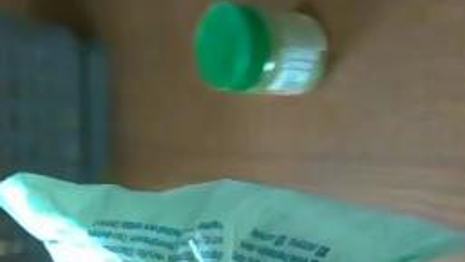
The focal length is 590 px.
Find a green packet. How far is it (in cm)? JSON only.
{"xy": [266, 259], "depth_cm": 8.9}
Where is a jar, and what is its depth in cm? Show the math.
Pixel: (259, 47)
Endpoints: (196, 41), (325, 62)
Apparent span = √((325 − 196)² + (62 − 41)²) = 131 px
Physical span ≈ 10.1 cm
Distance = focal length × physical span / apparent span = 590 × 10.1 / 131 = 45.5 cm
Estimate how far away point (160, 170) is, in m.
0.659
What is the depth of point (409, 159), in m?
0.414
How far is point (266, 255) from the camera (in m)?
0.089
